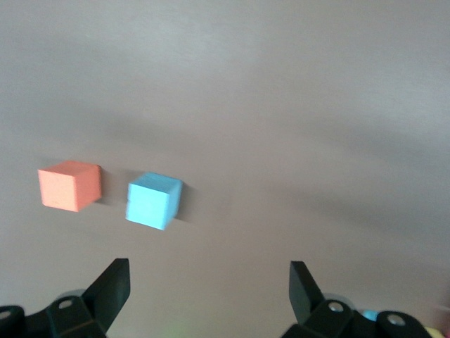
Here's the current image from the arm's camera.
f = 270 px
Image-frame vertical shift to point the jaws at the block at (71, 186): up
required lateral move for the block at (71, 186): left
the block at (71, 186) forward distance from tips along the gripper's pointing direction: 247 millimeters
